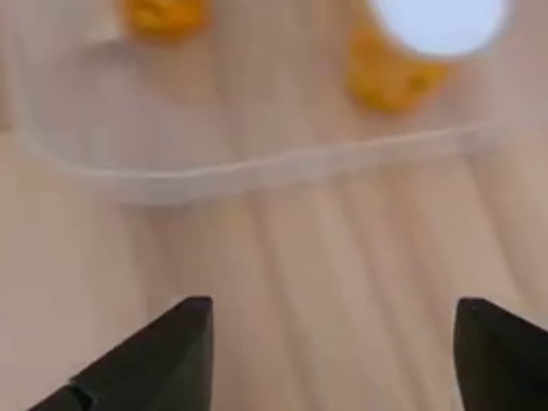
From this vantage point, how far off is the spot at pixel (253,275)?
(1) 0.268 m
(2) 0.089 m
(3) 0.154 m
(4) 0.051 m
(1)
Looking at this photo, what's the depth of the spot at pixel (300,133)?
(1) 2.682 m
(2) 0.598 m
(3) 1.266 m
(4) 0.282 m
(4)
Is the spot at pixel (125,22) more distant from the camera than 0.62 m?
(1) Yes
(2) No
(2)
How distant is the spot at pixel (157,218) from the spot at pixel (125,22)?
(1) 0.080 m
(2) 0.639 m
(3) 0.161 m
(4) 0.320 m
(1)
